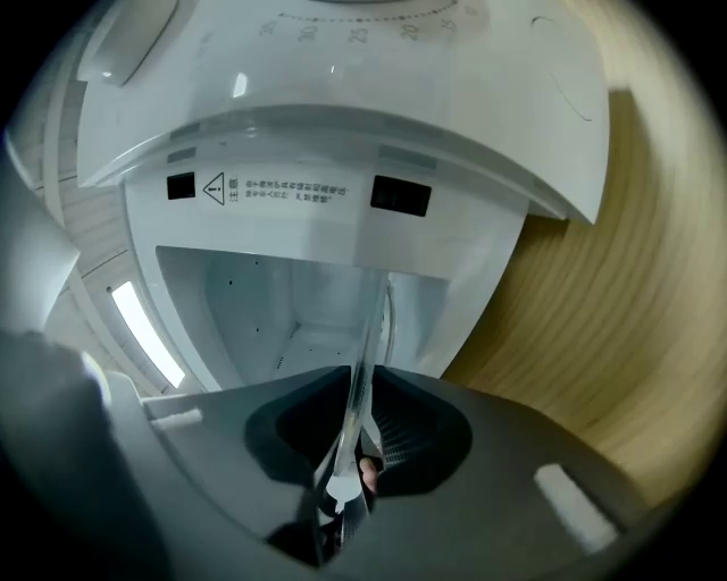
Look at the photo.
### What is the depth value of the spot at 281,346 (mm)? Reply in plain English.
Estimated at 333 millimetres.

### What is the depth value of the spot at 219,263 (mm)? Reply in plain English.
Estimated at 153 millimetres.

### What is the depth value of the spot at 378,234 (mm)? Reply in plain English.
Estimated at 64 millimetres.

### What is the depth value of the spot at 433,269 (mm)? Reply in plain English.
Estimated at 71 millimetres.

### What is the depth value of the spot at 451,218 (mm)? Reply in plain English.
Estimated at 61 millimetres.

